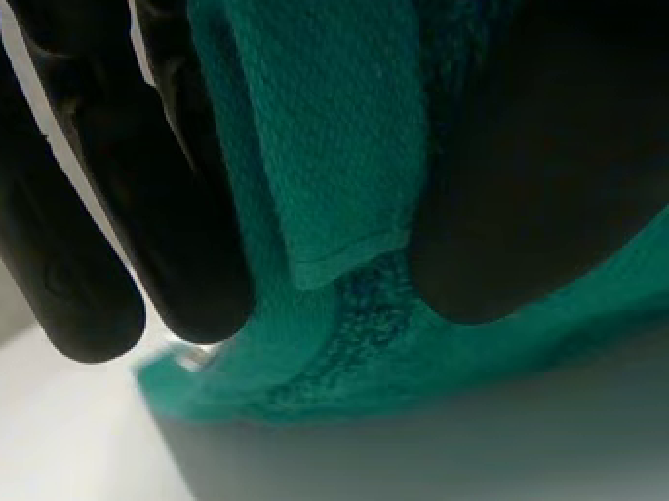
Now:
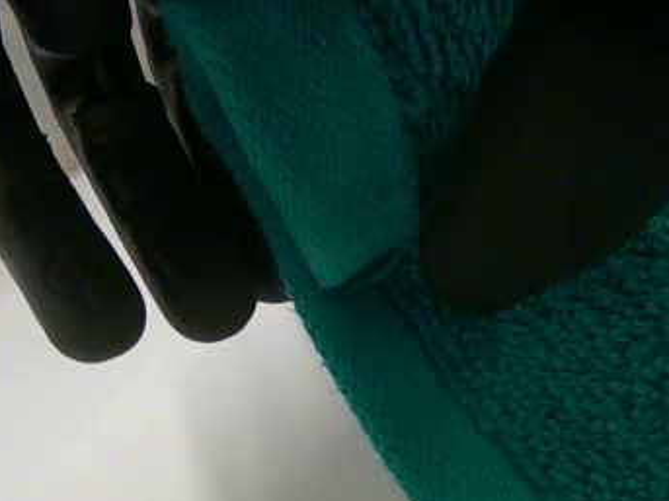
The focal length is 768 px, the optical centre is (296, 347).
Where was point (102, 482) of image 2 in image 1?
out of view
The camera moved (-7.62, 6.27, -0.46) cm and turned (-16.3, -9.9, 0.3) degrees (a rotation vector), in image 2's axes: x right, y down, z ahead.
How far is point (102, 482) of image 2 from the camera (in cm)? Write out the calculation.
In image 1: out of view, so can't triangulate
Depth by eye: about 29.3 cm
